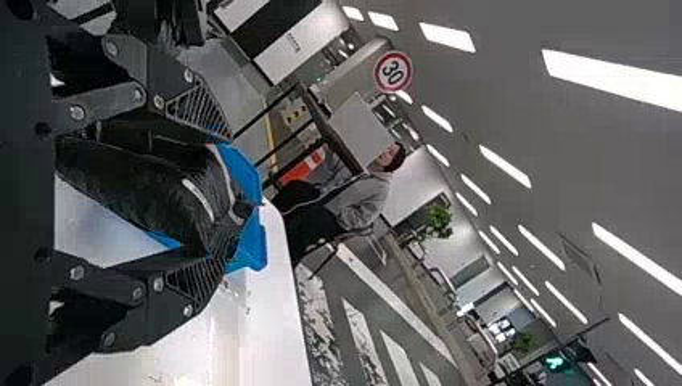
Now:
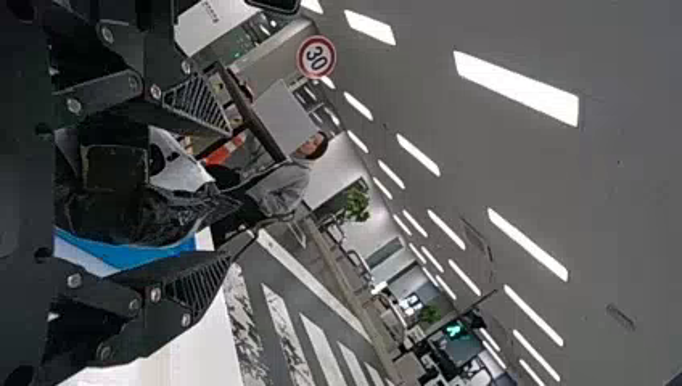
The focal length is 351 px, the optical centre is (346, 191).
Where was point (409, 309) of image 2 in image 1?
[500, 335]
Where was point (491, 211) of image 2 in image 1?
[596, 226]
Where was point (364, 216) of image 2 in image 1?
[447, 232]
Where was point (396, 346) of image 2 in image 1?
[485, 374]
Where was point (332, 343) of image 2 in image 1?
[414, 364]
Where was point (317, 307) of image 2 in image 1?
[399, 326]
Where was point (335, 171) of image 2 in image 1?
[415, 186]
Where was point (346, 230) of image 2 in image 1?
[428, 247]
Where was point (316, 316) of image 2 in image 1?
[397, 334]
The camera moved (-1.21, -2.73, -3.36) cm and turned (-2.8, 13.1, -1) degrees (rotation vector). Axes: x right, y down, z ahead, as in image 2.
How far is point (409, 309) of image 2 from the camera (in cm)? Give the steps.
Same point in image 1: (500, 335)
Lens distortion: small
With the camera's turn undone = (500, 335) rotated by (2.8, -13.1, 1) degrees = (408, 308)
Disparity in x = 408 - 409 = -1 px, too small to triangulate
Depth ≈ 780.6 cm
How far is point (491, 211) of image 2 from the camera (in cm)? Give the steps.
Same point in image 1: (596, 226)
Lens distortion: small
With the camera's turn undone = (596, 226) rotated by (2.8, -13.1, 1) degrees = (489, 209)
Disparity in x = 489 - 491 = -2 px, too small to triangulate
Depth ≈ 463.2 cm
